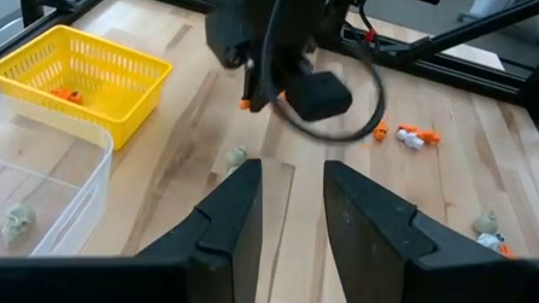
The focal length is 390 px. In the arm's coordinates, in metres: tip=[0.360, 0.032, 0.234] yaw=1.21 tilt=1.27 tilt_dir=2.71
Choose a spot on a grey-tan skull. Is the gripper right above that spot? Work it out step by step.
Grey-tan skull: pixel (18, 221)
Spot straight below the gripper: below the picture
Offset right in the picture ≈ -0.160 m
Offset up in the picture ≈ 0.115 m
Picture right, in the arm's axes = (cos(yaw), sin(yaw)) = (cos(1.21), sin(1.21)) = (0.353, 0.936)
Picture up, in the arm's axes = (-sin(yaw), cos(yaw)) = (-0.936, 0.353)
Move = offset right · picture right + offset up · picture up = -0.160 · (0.353, 0.936) + 0.115 · (-0.936, 0.353) = (-0.164, -0.109) m
New position = tip + move = (0.360, 0.032) + (-0.164, -0.109) = (0.196, -0.077) m
Distance to move = √((-0.164)² + (-0.109)²) = 0.197 m
Lined up (within 0.02 m)? 0.197 ≥ 0.02, so no
